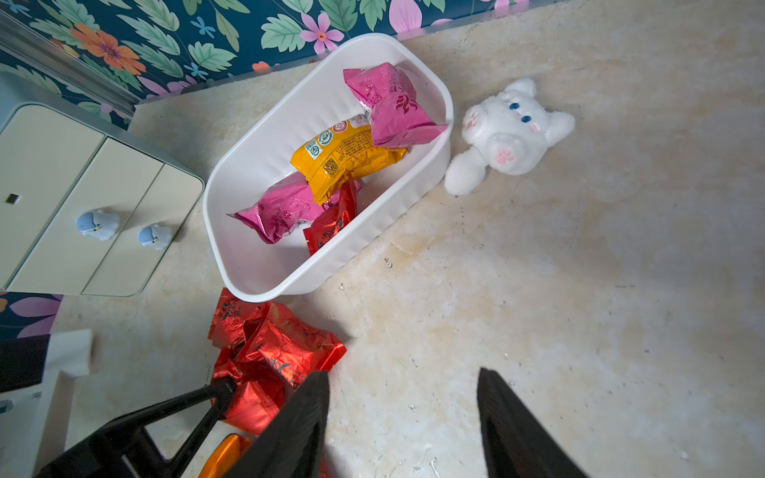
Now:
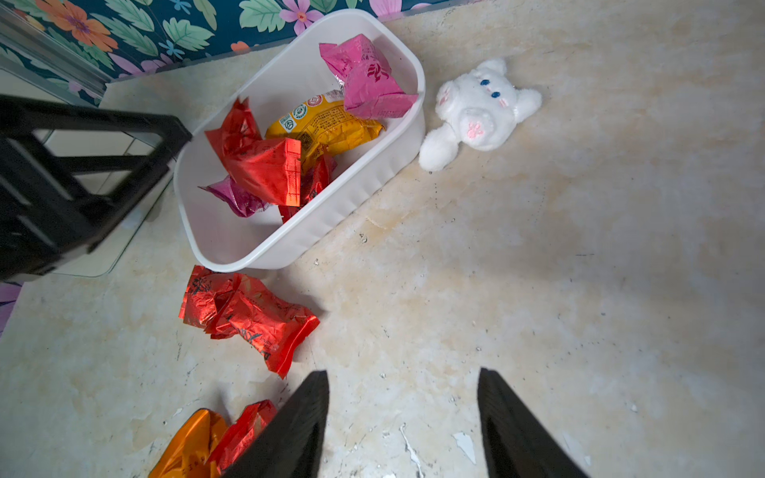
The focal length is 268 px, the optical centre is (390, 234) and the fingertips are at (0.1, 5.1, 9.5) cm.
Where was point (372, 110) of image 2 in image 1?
[401, 141]
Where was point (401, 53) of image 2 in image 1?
[427, 77]
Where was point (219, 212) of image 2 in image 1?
[247, 238]
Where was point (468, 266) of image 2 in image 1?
[498, 295]
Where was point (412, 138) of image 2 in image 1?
[438, 164]
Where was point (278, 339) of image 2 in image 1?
[306, 368]
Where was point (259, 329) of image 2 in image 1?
[288, 359]
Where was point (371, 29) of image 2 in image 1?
[395, 53]
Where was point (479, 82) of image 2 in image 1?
[508, 106]
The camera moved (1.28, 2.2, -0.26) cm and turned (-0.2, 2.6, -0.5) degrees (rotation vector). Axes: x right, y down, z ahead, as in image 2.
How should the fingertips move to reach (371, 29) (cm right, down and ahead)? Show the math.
Match in image 1: (395, 53)
Lens distortion: small
With the camera's turn undone = (395, 53) rotated by (0.2, -2.6, 0.5) degrees = (384, 52)
Disparity in y = 52 - 29 = 23 px
Pixels from centre = 52 - 234 = -182 px
Depth = (focal length × move down - pixels from centre × move ahead) / disparity = (268 × 2.2 - (-182) × (-0.26)) / 23 = (589.6 - 47.32) / 23 = 542.28 / 23 = 23.6 cm
Right of the camera ≈ -1.7 cm
Down from the camera ≈ -16.9 cm
Offset = (right, down, depth) - fingertips = (-1.7, -16.9, 23.6) - (0.1, 5.1, 9.5) = (-1.8, -22.0, 14.1) cm
Between the fingers? no
